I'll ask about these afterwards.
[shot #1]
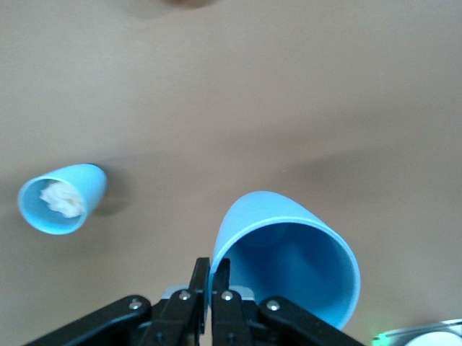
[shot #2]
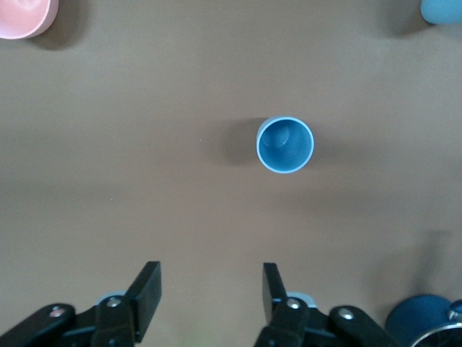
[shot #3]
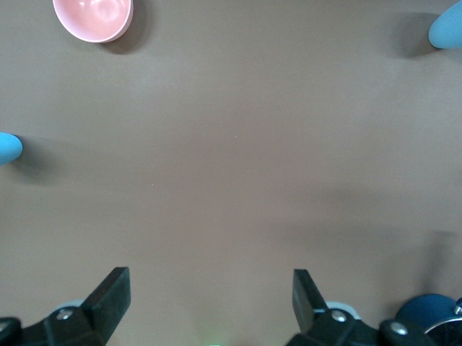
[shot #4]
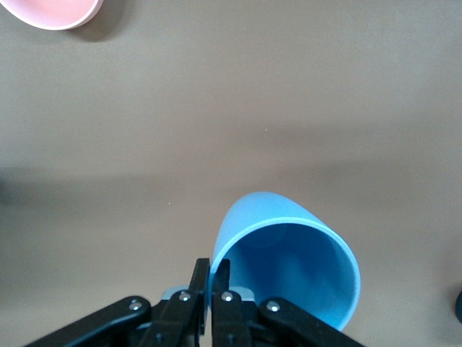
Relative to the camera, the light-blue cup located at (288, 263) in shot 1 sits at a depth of 22.4 cm.
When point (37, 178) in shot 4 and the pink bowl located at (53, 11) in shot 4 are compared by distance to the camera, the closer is the pink bowl located at (53, 11) in shot 4.
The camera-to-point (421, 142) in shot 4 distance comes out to 46.5 cm.
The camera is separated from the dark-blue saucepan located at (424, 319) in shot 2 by 53.0 cm.
